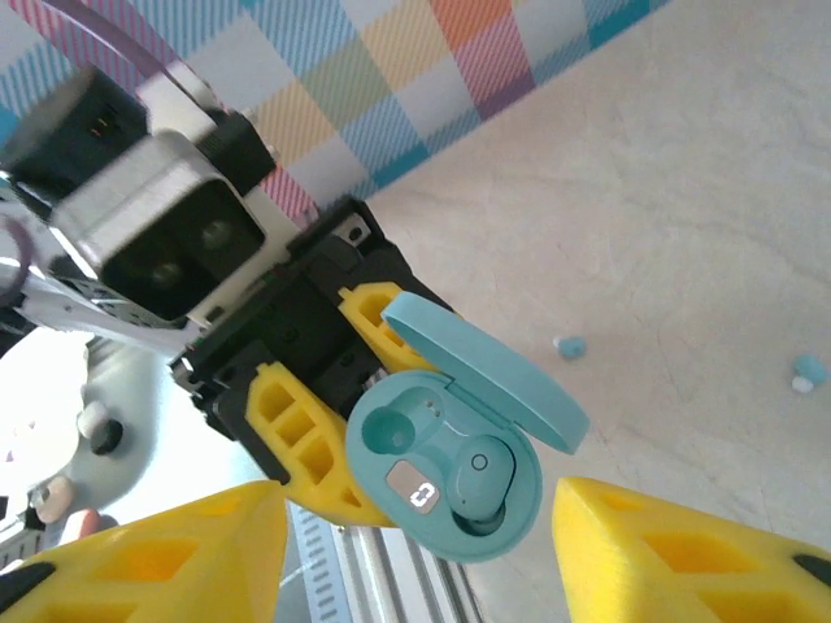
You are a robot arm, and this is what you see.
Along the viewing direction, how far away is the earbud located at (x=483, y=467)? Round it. 13 centimeters
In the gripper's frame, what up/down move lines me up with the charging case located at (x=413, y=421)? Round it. 2 centimeters down
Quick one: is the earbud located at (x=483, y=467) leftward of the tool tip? no
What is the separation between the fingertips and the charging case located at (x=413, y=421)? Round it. 6 centimeters
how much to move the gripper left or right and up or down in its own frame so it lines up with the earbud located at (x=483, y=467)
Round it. 2 centimeters right; 2 centimeters down
